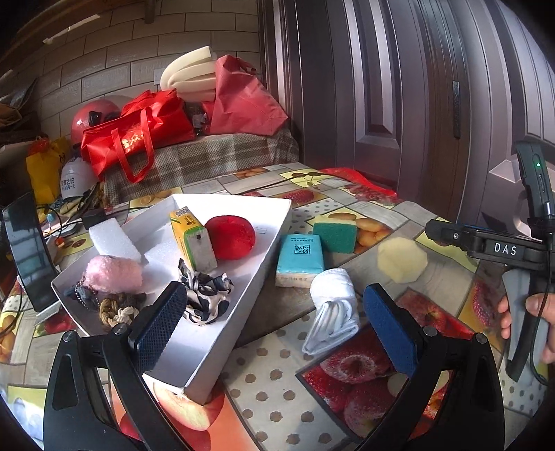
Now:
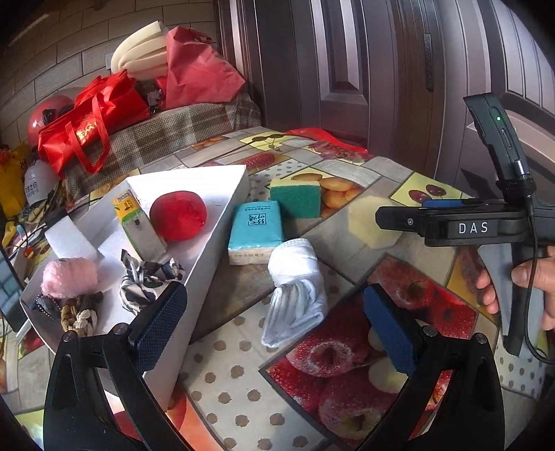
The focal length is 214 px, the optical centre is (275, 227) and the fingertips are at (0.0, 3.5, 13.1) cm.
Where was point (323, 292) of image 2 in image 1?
[356, 312]
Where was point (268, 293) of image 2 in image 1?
[307, 312]
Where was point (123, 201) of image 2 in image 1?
[183, 216]
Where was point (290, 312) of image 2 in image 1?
[330, 326]
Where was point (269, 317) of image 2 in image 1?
[314, 328]
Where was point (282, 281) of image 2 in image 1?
[324, 301]
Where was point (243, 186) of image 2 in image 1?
[288, 219]
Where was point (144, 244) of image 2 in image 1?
[200, 257]
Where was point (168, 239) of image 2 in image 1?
[218, 256]
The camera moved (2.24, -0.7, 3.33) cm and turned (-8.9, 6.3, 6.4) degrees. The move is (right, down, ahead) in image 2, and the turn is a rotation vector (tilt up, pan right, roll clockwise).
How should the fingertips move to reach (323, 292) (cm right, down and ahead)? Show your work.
In image 1: (356, 312)
Lens distortion: too large to triangulate
Estimated depth ≈ 14.2 cm
Right of the camera ≈ 3.4 cm
Down from the camera ≈ 4.6 cm
From the fingertips = (right, down, depth) - fingertips = (3.4, 4.6, 14.2) - (0.0, 3.5, 13.1) = (3.4, 1.1, 1.1) cm
Between the fingers? maybe
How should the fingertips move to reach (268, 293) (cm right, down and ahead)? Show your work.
In image 1: (307, 312)
Lens distortion: too large to triangulate
Estimated depth ≈ 17.5 cm
Right of the camera ≈ -0.5 cm
Down from the camera ≈ 5.6 cm
From the fingertips = (right, down, depth) - fingertips = (-0.5, 5.6, 17.5) - (0.0, 3.5, 13.1) = (-0.5, 2.1, 4.4) cm
Between the fingers? no
